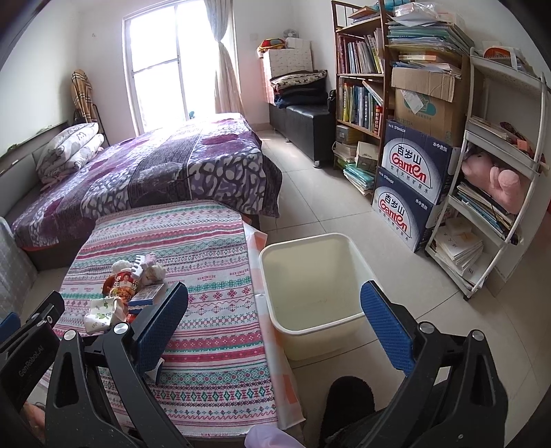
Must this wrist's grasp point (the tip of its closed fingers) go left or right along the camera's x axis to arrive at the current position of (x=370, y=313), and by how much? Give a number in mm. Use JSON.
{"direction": "right", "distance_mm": 49}

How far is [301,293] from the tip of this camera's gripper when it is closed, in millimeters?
497

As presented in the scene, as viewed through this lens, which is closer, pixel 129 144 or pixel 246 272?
pixel 246 272

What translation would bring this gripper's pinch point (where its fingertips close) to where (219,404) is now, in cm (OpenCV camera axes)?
(-8.3, 22.7, 9.2)

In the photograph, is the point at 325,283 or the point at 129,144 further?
the point at 129,144

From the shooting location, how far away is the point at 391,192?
2.798 ft

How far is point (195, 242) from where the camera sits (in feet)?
1.656

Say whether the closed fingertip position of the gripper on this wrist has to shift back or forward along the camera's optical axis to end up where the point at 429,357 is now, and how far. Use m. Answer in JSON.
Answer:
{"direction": "back", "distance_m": 0.082}

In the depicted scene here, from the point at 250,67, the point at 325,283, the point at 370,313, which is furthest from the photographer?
the point at 250,67

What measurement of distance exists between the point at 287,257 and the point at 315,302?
20.3 cm

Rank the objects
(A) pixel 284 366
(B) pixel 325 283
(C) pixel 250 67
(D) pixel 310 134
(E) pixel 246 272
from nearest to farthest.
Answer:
(A) pixel 284 366
(E) pixel 246 272
(B) pixel 325 283
(D) pixel 310 134
(C) pixel 250 67

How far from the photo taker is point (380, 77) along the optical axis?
0.708 metres

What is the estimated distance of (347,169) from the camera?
114.1 cm

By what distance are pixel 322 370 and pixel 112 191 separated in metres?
0.959

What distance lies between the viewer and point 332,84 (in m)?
1.551

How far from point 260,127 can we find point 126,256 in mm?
2441

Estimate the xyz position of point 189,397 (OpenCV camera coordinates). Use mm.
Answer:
(-132, 264, 225)

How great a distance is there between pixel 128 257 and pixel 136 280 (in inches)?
7.42

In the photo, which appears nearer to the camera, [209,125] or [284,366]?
[284,366]

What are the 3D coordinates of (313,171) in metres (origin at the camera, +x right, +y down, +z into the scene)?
(0.265, -0.374, 1.422)

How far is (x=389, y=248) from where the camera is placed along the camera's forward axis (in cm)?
80.5

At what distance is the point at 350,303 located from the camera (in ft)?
1.652

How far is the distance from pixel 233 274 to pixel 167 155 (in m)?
0.700

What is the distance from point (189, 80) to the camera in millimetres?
2050

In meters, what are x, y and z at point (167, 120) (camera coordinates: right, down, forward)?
(-1.420, -1.386, 2.297)

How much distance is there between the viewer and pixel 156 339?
72 mm

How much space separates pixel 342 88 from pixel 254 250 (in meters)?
1.149
